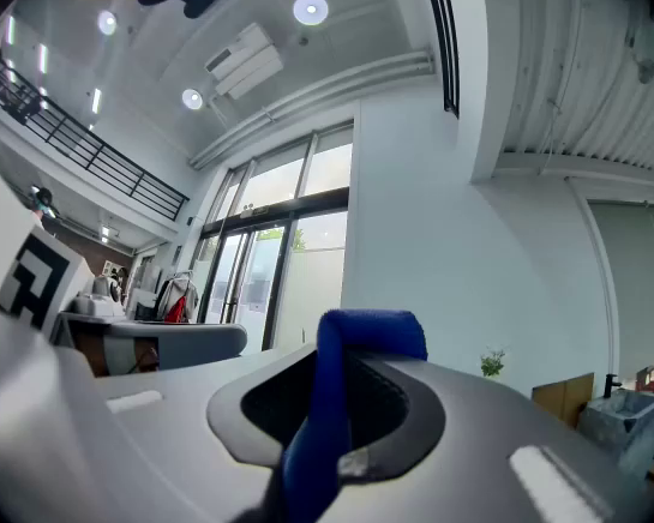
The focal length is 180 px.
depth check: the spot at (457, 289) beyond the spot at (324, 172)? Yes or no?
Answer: no
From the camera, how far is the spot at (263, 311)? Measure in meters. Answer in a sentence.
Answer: The camera sees the spot at (263, 311) at a depth of 2.10 m.
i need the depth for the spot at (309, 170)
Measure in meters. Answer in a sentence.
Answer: In this image, the depth of the spot at (309, 170) is roughly 2.68 m.
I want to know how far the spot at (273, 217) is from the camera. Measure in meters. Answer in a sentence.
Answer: Seen from the camera, the spot at (273, 217) lies at a depth of 2.51 m.
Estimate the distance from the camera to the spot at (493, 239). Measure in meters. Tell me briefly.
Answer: The depth of the spot at (493, 239) is 1.03 m.
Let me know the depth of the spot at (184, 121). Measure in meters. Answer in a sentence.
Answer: The spot at (184, 121) has a depth from the camera of 3.25 m.
